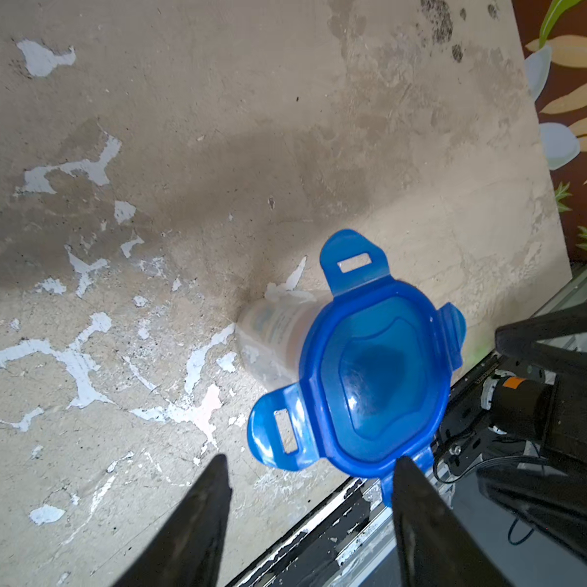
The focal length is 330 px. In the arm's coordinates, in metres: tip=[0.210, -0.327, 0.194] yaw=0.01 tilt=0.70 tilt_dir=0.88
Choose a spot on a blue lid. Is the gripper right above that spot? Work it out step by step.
Blue lid: at (364, 404)
Going straight down, the gripper lands at: (263, 430)
Gap right in the image ≈ 0.046 m
Gap up in the image ≈ 0.005 m
Image right, in the arm's axes = (cos(yaw), sin(yaw)) = (cos(0.01), sin(0.01)) = (1.000, 0.010)
Image up, in the arm's axes = (-sin(yaw), cos(yaw)) = (-0.010, 1.000)
Move = gap right · image right + gap up · image up = 0.046 · (1.000, 0.010) + 0.005 · (-0.010, 1.000) = (0.046, 0.005) m
New position = tip + move = (0.210, -0.327) + (0.046, 0.005) = (0.256, -0.322) m
Distance to move = √(0.046² + 0.005²) = 0.046 m
Lined up (within 0.02 m)? 0.046 ≥ 0.02, so no
